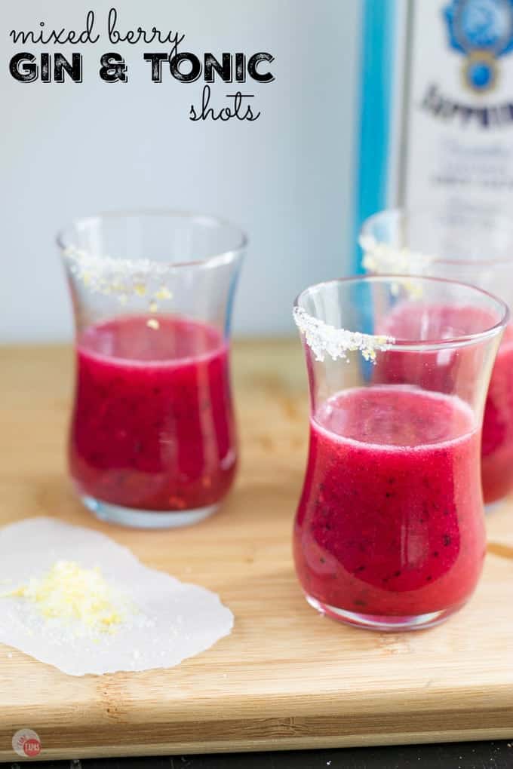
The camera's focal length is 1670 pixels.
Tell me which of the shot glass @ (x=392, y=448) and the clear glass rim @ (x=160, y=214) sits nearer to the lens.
That would be the shot glass.

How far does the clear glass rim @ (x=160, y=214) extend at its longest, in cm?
About 5.2 cm, I think.

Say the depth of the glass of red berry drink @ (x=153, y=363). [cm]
It's roughly 45.2 cm from the lens.

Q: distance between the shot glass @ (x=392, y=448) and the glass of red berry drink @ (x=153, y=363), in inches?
Somewhere around 3.2 in.

